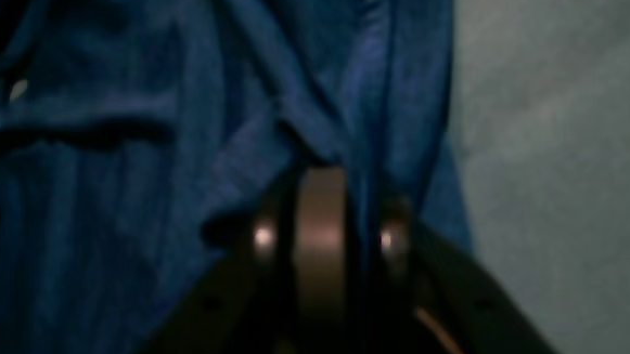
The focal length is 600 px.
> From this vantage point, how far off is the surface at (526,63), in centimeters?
13.5 cm or so.
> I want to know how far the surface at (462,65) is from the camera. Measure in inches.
I'd estimate 5.5 in.
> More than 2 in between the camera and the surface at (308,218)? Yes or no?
yes
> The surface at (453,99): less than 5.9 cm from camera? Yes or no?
no
